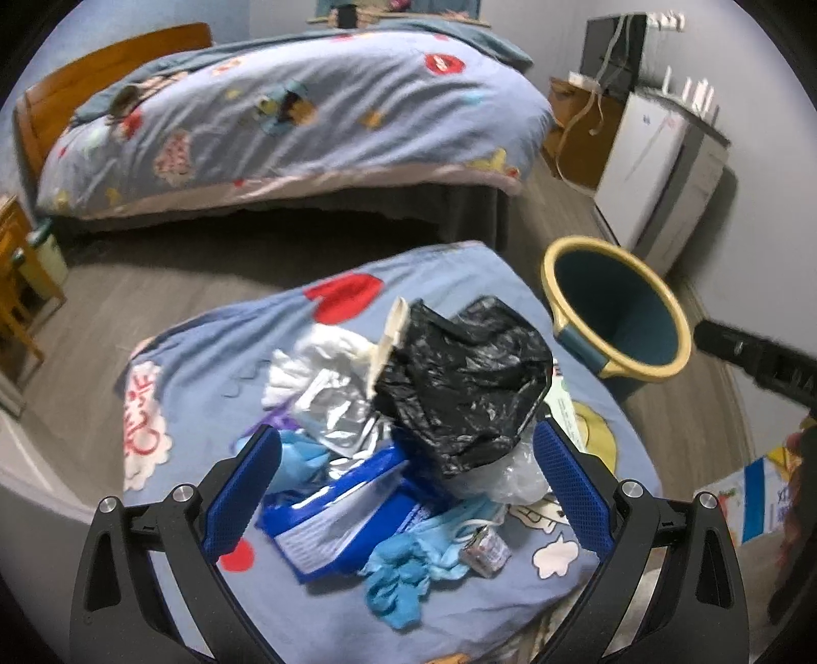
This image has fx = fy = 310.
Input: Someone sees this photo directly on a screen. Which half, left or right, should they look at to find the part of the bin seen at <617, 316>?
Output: right
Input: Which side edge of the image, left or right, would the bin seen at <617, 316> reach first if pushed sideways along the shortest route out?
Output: right
